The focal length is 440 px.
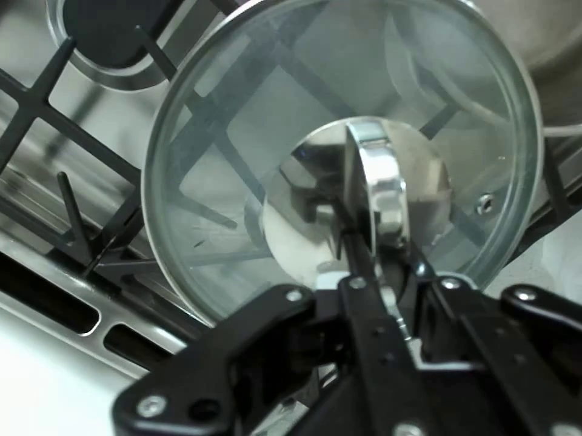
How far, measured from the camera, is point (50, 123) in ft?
1.109

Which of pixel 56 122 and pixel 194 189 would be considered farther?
pixel 56 122

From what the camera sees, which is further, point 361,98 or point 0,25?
point 0,25

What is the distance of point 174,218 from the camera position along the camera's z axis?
18.7 cm

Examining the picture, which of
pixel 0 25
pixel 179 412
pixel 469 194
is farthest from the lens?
pixel 0 25

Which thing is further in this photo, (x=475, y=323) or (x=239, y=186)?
(x=239, y=186)

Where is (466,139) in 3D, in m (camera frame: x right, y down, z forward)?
(0.076, -0.034, 0.193)

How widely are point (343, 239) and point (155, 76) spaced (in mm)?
291

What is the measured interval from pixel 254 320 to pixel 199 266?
0.300ft

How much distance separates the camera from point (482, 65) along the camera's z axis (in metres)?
0.177

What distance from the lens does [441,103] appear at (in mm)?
187

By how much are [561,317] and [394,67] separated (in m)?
0.112

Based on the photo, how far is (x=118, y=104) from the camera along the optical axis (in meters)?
0.418

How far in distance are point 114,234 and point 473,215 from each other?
1.049ft

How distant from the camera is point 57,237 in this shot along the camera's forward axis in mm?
385

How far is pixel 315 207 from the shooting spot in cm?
18.2

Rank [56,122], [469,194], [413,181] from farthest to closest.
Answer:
[56,122], [469,194], [413,181]

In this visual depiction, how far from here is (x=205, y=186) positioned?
0.616 ft

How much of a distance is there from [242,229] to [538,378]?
0.445ft

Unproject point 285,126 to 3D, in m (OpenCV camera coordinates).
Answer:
(-0.002, -0.038, 0.184)

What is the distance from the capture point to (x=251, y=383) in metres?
0.103

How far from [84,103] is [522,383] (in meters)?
0.435

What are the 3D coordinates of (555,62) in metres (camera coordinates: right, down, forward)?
(0.205, -0.121, 0.345)
